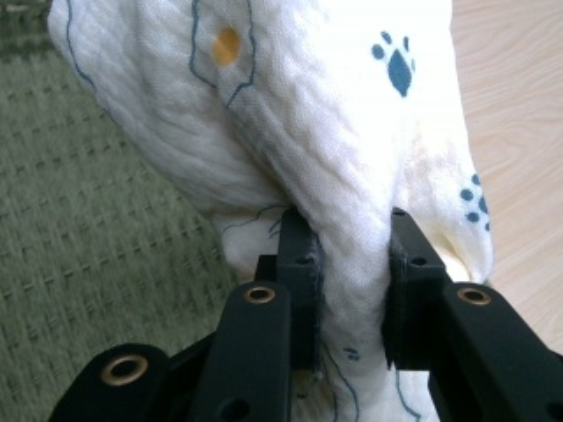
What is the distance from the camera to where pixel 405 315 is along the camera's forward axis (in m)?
0.08

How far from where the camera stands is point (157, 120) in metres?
0.10

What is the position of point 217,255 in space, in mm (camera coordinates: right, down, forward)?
(-44, 31, 269)

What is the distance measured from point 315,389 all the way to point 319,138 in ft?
0.21

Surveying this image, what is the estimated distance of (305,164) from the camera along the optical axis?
8.3cm

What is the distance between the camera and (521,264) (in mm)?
346

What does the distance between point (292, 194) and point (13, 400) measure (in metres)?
0.23

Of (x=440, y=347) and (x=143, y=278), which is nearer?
(x=440, y=347)

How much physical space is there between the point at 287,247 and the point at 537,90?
19.04 inches

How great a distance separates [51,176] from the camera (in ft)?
0.84

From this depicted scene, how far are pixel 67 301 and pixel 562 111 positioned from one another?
0.53m

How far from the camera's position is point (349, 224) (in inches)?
3.23

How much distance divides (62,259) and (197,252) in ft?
0.27

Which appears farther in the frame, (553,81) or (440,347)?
(553,81)

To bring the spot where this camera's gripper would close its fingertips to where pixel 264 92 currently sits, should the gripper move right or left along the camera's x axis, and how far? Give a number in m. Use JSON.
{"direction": "left", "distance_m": 0.022}

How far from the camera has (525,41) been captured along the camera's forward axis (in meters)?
0.45

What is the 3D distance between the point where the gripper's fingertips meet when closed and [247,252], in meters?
0.03

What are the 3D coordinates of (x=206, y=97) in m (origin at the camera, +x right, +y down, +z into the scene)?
(-0.018, -0.027, 0.093)

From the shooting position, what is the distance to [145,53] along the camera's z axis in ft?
0.30

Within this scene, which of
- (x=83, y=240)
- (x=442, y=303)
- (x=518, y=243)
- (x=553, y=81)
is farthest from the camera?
(x=553, y=81)

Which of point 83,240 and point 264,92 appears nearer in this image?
point 264,92

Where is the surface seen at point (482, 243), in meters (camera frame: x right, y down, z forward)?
(0.064, 0.010, 0.116)

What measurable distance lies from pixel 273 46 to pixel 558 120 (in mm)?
481

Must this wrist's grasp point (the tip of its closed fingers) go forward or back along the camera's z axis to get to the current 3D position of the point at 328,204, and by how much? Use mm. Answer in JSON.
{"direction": "back", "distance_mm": 28}

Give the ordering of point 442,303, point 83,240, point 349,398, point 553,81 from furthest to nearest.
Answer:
point 553,81 > point 83,240 > point 349,398 > point 442,303

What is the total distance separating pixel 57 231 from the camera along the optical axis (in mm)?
248

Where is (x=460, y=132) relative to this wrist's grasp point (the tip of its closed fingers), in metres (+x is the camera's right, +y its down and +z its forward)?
(0.038, -0.032, 0.006)
